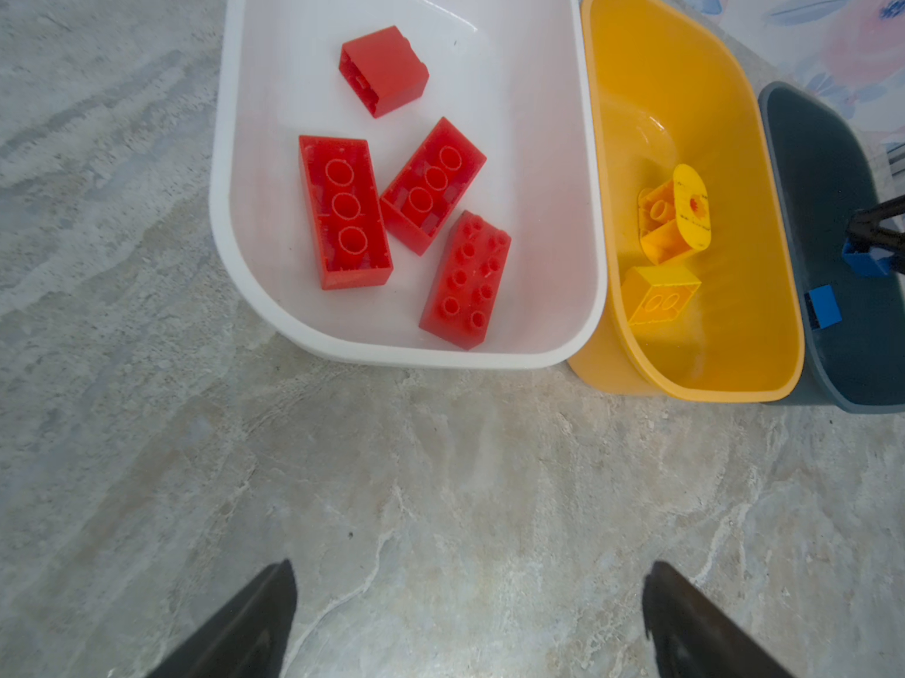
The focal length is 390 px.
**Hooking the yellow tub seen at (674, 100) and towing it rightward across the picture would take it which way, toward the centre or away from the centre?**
away from the centre

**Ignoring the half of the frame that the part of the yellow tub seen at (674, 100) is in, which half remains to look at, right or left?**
left

